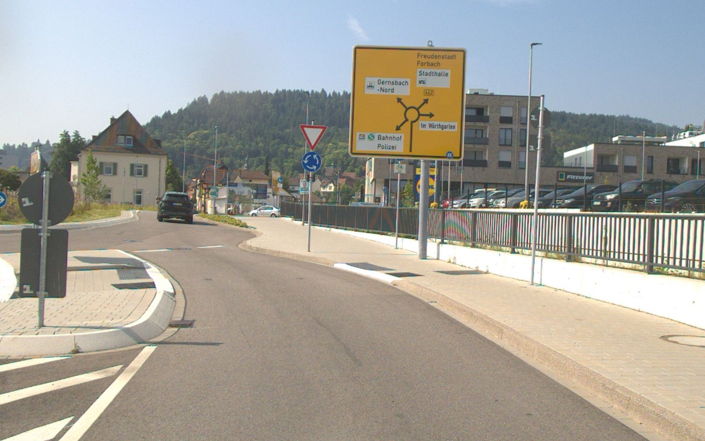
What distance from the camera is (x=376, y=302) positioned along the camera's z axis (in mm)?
11125

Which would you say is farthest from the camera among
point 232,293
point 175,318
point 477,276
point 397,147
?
point 397,147

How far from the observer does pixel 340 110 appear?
19327 mm

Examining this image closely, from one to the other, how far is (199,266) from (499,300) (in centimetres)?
841

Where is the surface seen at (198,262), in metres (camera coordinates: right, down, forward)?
(-3.81, 0.99, 17.53)

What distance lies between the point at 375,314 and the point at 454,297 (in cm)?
154

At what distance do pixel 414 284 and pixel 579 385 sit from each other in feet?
22.1

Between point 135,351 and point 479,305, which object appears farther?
point 479,305

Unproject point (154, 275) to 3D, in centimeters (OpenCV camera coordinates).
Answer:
(-400, 105, 1432)

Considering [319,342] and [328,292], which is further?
[328,292]

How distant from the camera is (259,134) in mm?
20777

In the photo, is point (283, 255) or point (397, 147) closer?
point (397, 147)

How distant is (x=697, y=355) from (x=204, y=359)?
484cm

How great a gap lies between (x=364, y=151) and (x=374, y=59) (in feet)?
7.90

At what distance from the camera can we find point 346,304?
10827mm

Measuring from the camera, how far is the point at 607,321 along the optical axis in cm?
892

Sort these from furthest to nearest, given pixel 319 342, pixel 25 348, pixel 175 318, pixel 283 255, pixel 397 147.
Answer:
pixel 283 255 > pixel 397 147 > pixel 175 318 > pixel 319 342 > pixel 25 348

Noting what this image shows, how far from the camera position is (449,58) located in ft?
63.1

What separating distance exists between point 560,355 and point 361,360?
6.31 ft

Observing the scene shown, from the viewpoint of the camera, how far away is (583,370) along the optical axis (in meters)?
6.33

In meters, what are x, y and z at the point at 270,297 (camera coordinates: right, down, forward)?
(-1.33, 1.19, 11.48)

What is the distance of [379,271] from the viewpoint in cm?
1577

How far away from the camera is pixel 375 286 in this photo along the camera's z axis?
13.2 m
